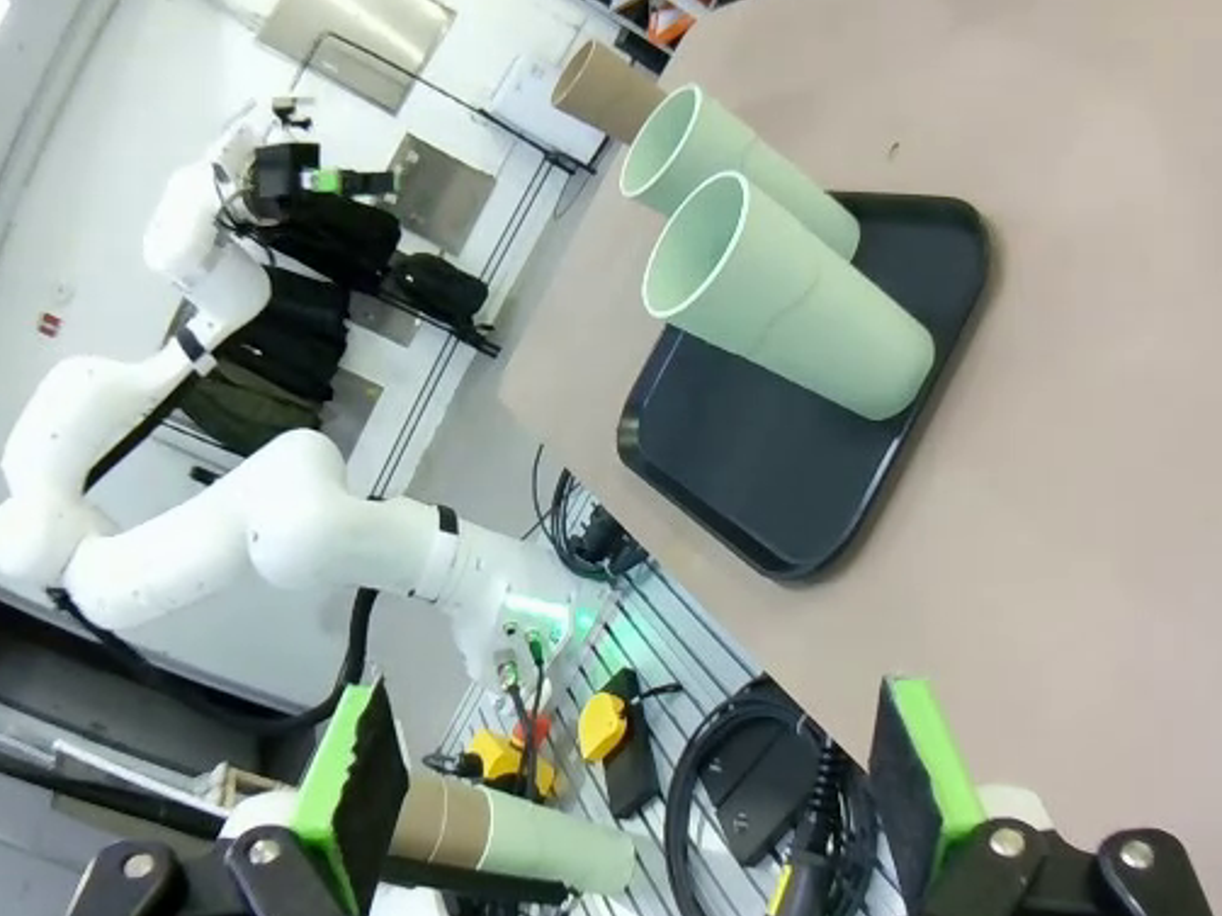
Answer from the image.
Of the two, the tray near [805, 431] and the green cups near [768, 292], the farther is the tray.
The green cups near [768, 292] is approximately 7.2 centimeters in width.
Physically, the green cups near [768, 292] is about 17.3 centimeters in length.
